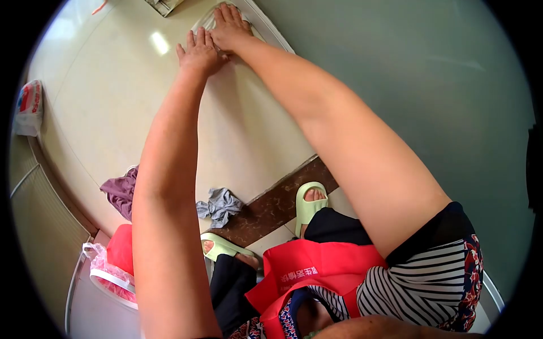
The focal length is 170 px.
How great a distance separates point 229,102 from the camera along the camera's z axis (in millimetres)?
397

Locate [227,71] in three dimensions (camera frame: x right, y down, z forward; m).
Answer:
(-0.119, -0.239, 0.366)

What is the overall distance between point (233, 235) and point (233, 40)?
594 millimetres

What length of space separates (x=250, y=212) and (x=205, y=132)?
29.7cm

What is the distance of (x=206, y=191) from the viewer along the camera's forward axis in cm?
49.6

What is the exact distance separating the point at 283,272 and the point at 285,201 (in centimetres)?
23.3

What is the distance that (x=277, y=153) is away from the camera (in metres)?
0.49

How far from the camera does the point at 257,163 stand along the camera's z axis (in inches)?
19.39

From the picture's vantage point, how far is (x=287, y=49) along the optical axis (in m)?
0.29

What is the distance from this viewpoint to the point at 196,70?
0.23 meters

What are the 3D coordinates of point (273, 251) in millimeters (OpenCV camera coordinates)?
(-7, 243, 468)

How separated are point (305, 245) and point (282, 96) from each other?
36.5 centimetres

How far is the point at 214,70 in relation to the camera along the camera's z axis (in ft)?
0.92

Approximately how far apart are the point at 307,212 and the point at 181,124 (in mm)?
454

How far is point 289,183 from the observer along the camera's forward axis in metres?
0.54

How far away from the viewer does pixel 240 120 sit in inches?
16.76

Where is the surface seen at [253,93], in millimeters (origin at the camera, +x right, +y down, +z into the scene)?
(-56, -186, 399)
